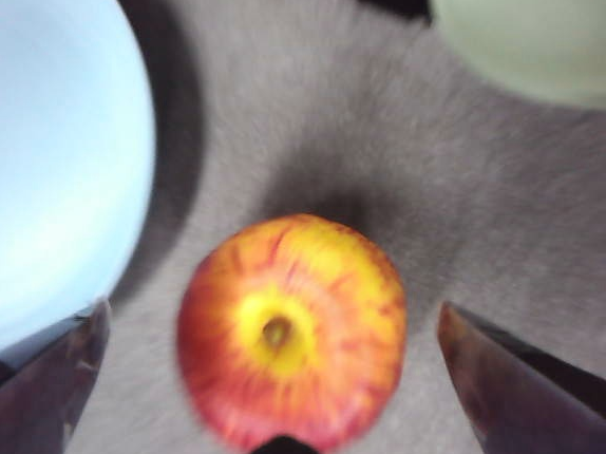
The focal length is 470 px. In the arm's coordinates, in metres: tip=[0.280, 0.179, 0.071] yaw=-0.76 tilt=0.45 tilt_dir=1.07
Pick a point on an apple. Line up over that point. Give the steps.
Apple: pixel (291, 333)
Spot straight below the gripper: (276, 314)
Offset right in the picture ≈ 0.005 m
Offset up in the picture ≈ -0.004 m
Picture right, in the arm's axes = (cos(yaw), sin(yaw)) = (cos(-0.76), sin(-0.76)) = (0.725, -0.689)
Picture up, in the arm's axes = (-sin(yaw), cos(yaw)) = (0.689, 0.725)
Move = offset right · picture right + offset up · picture up = 0.005 · (0.725, -0.689) + (-0.004) · (0.689, 0.725) = (0.001, -0.006) m
Target = tip + move = (0.280, 0.179) + (0.001, -0.006) = (0.281, 0.173) m
Distance to move = √(0.001² + (-0.006)²) = 0.006 m
Lined up already (within 0.02 m)? 0.006 < 0.02, so yes
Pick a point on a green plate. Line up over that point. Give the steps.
Green plate: pixel (522, 29)
Spot straight below the gripper: (276, 314)
Offset right in the picture ≈ 0.066 m
Offset up in the picture ≈ 0.080 m
Picture right, in the arm's axes = (cos(yaw), sin(yaw)) = (cos(-0.76), sin(-0.76)) = (0.725, -0.689)
Picture up, in the arm's axes = (-sin(yaw), cos(yaw)) = (0.689, 0.725)
Move = offset right · picture right + offset up · picture up = 0.066 · (0.725, -0.689) + 0.080 · (0.689, 0.725) = (0.103, 0.013) m
Target = tip + move = (0.280, 0.179) + (0.103, 0.013) = (0.383, 0.192) m
Distance to move = √(0.103² + 0.013²) = 0.104 m
Lined up already (within 0.02 m)? 0.104 ≥ 0.02, so no
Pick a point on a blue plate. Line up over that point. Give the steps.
Blue plate: pixel (20, 161)
Spot straight below the gripper: (276, 314)
Offset right in the picture ≈ -0.113 m
Offset up in the picture ≈ 0.054 m
Picture right, in the arm's axes = (cos(yaw), sin(yaw)) = (cos(-0.76), sin(-0.76)) = (0.725, -0.689)
Picture up, in the arm's axes = (-sin(yaw), cos(yaw)) = (0.689, 0.725)
Move = offset right · picture right + offset up · picture up = -0.113 · (0.725, -0.689) + 0.054 · (0.689, 0.725) = (-0.045, 0.117) m
Target = tip + move = (0.280, 0.179) + (-0.045, 0.117) = (0.235, 0.296) m
Distance to move = √((-0.045)² + 0.117²) = 0.125 m
Lined up already (within 0.02 m)? 0.125 ≥ 0.02, so no
